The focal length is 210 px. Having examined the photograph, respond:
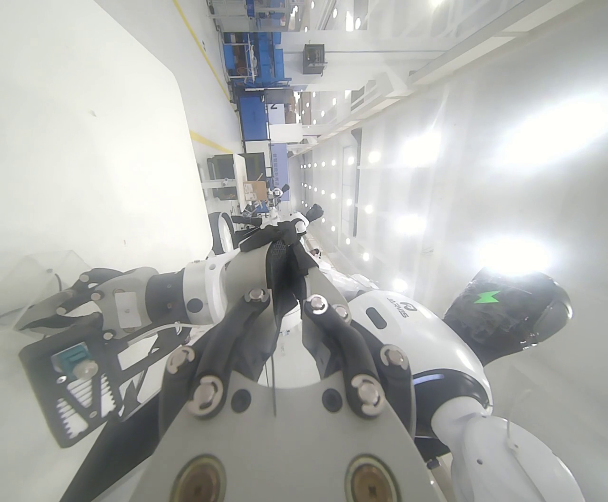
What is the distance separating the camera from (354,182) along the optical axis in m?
6.346

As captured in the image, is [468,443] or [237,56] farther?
[237,56]

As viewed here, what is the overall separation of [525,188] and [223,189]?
416.6cm

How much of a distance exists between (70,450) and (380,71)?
6.035 metres

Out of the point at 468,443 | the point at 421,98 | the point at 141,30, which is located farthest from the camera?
the point at 421,98

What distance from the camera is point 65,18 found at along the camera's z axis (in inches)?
11.83

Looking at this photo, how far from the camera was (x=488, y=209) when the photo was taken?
133.92 inches

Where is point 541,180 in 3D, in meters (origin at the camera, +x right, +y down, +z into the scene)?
(3.304, -0.914, 2.807)

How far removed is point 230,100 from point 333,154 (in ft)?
10.418

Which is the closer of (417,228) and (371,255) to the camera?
(417,228)

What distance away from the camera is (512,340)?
46.2 centimetres

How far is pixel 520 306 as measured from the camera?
460mm

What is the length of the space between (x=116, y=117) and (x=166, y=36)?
8.578 ft

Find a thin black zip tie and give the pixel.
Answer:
(273, 394)

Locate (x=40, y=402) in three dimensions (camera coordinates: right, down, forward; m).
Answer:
(-0.148, 0.090, 0.124)

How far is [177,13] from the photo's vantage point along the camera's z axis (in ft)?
7.687

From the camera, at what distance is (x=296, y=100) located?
5.776 metres

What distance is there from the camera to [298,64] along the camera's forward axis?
4474 mm
